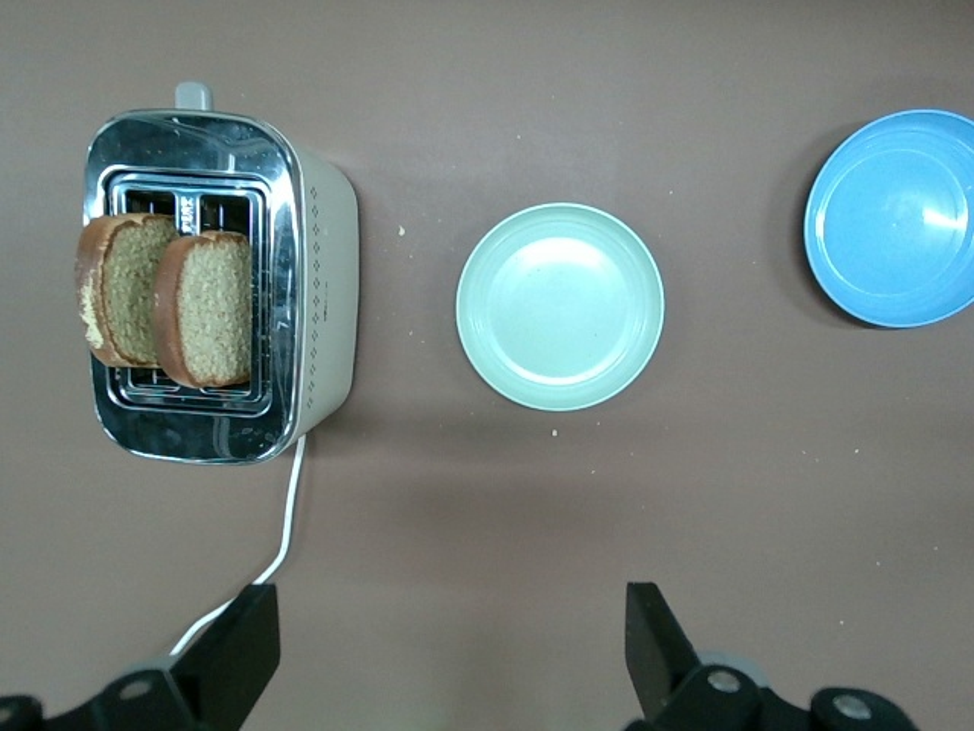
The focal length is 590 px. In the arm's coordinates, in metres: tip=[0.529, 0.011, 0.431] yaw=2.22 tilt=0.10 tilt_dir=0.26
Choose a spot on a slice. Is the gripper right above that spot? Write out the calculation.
Slice: pixel (201, 312)
Where the gripper would land: (498, 356)
Gap right in the image: about -0.190 m
Gap up in the image: about 0.062 m
Image right, in the arm's axes = (cos(yaw), sin(yaw)) = (cos(2.22), sin(2.22)) = (-0.605, 0.797)
Image up, in the arm's axes = (-sin(yaw), cos(yaw)) = (-0.797, -0.605)
Move = gap right * image right + gap up * image up = -0.190 * (-0.605, 0.797) + 0.062 * (-0.797, -0.605) = (0.066, -0.189) m
Goal = tip + move = (0.529, 0.011) + (0.066, -0.189) = (0.595, -0.178) m
Length of the move = sqrt(0.066^2 + (-0.189)^2) = 0.200 m
Lined up (within 0.02 m)? 0.200 >= 0.02, so no
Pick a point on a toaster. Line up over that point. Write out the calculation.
Toaster: pixel (201, 166)
Where the gripper would land: (498, 356)
Gap right in the image: about -0.194 m
Gap up in the image: about 0.160 m
Image right, in the arm's axes = (cos(yaw), sin(yaw)) = (cos(2.22), sin(2.22)) = (-0.605, 0.797)
Image up, in the arm's axes = (-sin(yaw), cos(yaw)) = (-0.797, -0.605)
Move = gap right * image right + gap up * image up = -0.194 * (-0.605, 0.797) + 0.160 * (-0.797, -0.605) = (-0.010, -0.251) m
Goal = tip + move = (0.529, 0.011) + (-0.010, -0.251) = (0.519, -0.240) m
Length of the move = sqrt((-0.010)^2 + (-0.251)^2) = 0.251 m
Lined up to begin with (within 0.02 m)? 0.251 >= 0.02, so no
